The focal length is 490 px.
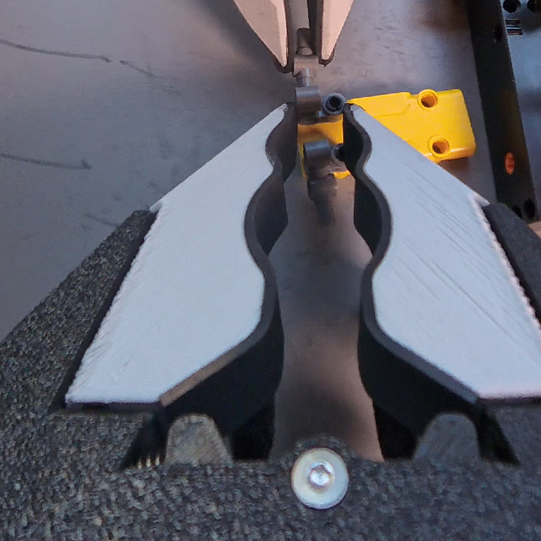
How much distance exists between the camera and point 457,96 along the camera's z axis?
147mm

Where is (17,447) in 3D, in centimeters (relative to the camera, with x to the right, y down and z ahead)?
(-2.8, 1.9, 6.8)

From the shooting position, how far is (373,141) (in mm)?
110

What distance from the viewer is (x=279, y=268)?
6.10 inches

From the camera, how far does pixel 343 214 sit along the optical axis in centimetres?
15.5

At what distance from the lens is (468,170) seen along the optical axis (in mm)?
154

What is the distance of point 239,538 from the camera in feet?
0.180

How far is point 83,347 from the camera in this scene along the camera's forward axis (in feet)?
0.252

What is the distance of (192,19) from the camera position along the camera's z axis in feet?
0.523

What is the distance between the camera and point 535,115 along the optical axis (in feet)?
0.425
